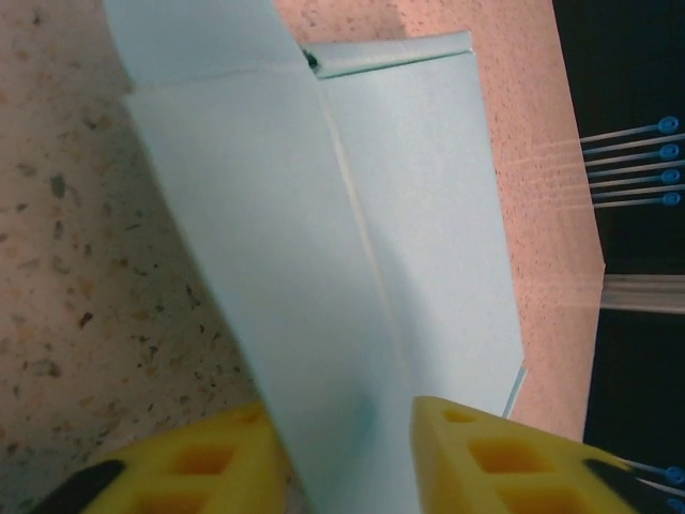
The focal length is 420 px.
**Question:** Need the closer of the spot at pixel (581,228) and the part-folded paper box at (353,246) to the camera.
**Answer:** The part-folded paper box at (353,246).

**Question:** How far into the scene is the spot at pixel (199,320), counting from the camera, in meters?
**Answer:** 0.114 m.

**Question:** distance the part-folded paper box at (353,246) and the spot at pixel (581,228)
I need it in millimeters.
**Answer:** 484 mm.

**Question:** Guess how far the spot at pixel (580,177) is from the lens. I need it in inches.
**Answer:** 20.0 in.

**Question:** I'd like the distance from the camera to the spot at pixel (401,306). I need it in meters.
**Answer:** 0.143 m.

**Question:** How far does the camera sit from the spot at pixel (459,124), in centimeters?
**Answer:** 17.0 cm.

